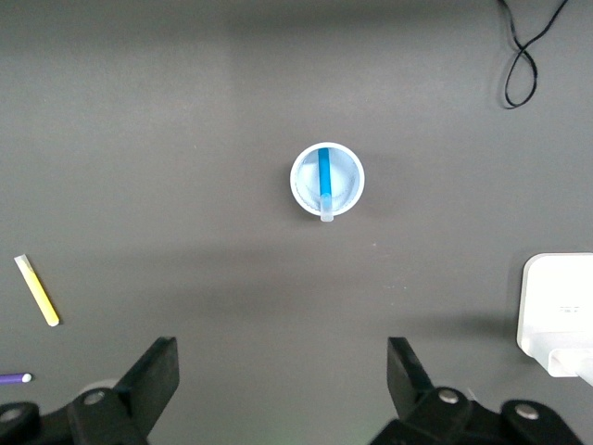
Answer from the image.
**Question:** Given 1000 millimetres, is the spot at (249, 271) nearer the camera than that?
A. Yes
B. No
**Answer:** A.

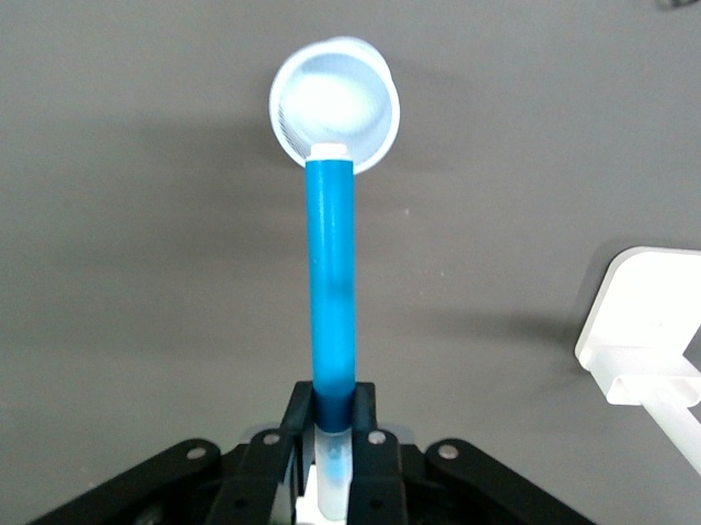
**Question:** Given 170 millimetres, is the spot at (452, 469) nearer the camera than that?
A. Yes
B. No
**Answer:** A.

